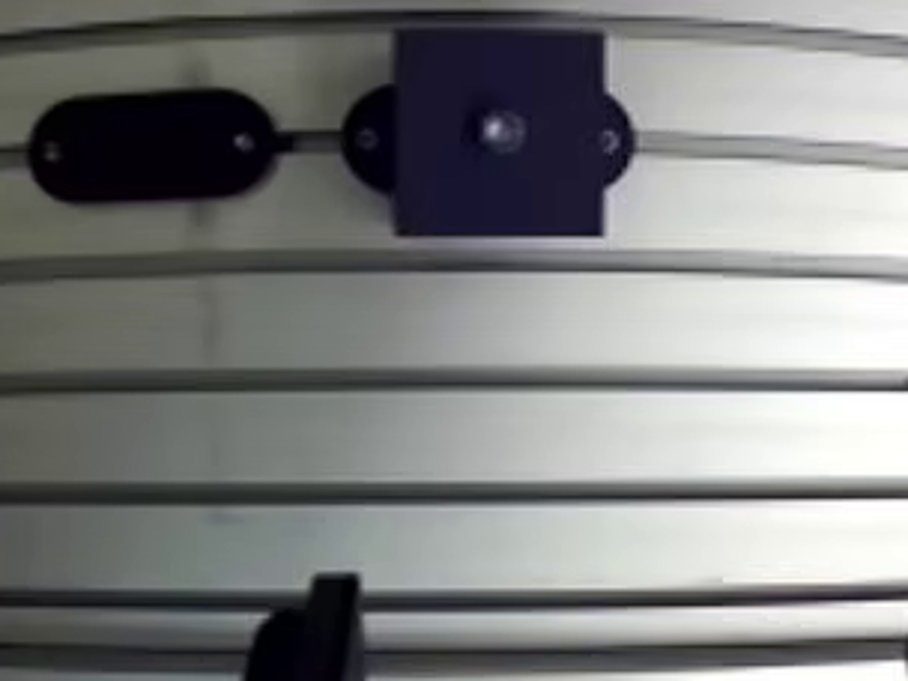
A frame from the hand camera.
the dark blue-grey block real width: 71 mm
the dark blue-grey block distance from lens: 395 mm
